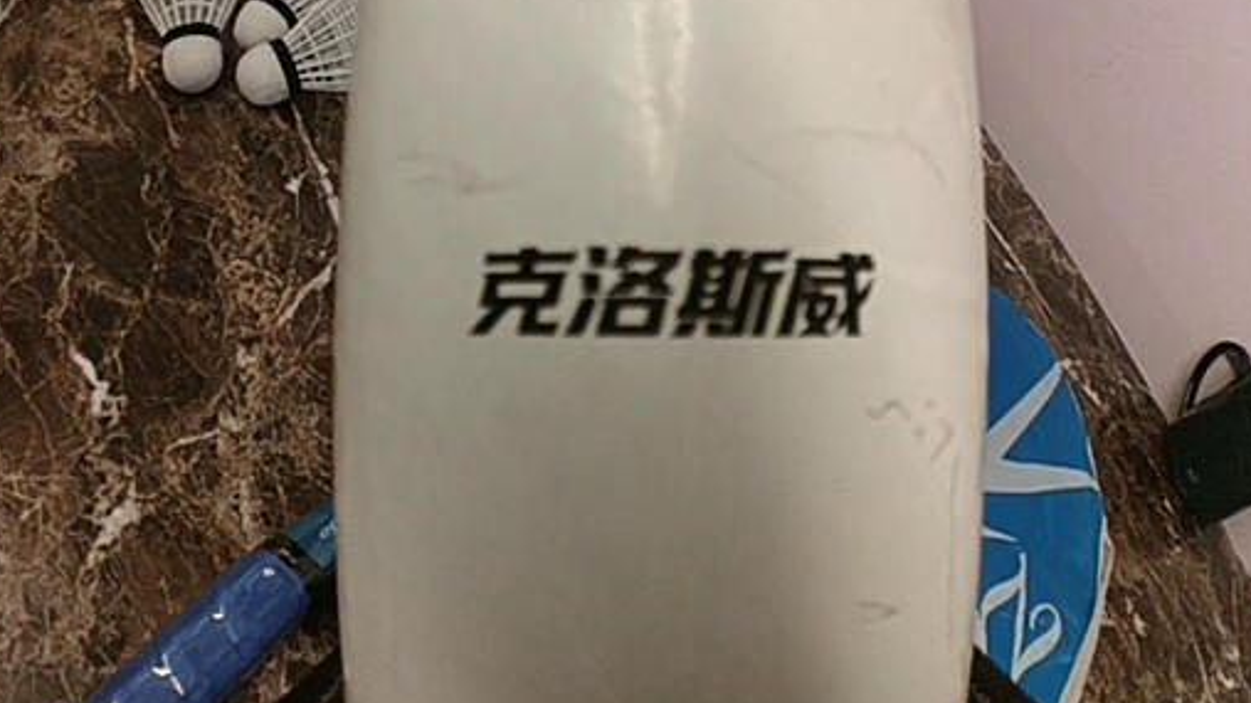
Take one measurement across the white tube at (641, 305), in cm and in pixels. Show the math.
Physical size ≈ 5.1 cm
Endpoints: (339, 305), (985, 305)
Size in pixels = 985 - 339 = 646 px
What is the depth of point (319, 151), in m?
0.336
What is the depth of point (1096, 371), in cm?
52.1
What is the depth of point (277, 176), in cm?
31.9
